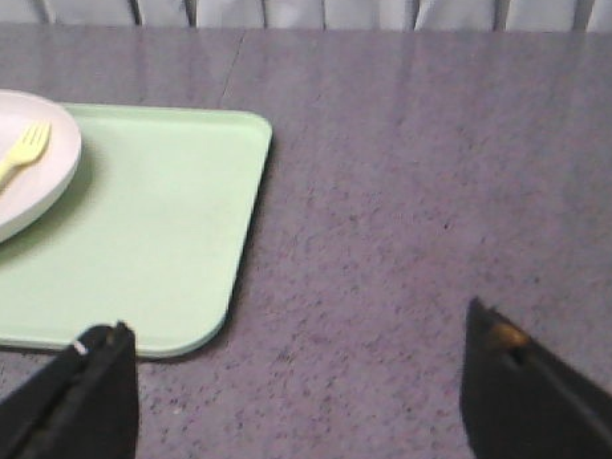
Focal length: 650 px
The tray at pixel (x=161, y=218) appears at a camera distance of 45.8 centimeters.
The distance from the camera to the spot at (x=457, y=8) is 70.4 centimeters.
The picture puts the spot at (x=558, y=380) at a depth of 9.0 centimeters.
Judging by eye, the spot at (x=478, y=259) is 43.0 centimeters from the camera.
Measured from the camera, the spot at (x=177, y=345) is 36.0 centimeters away.
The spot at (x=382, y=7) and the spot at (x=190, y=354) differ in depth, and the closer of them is the spot at (x=190, y=354).
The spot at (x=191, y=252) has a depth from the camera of 42.9 centimeters.
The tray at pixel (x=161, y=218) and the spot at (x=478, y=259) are 21.7 centimeters apart.
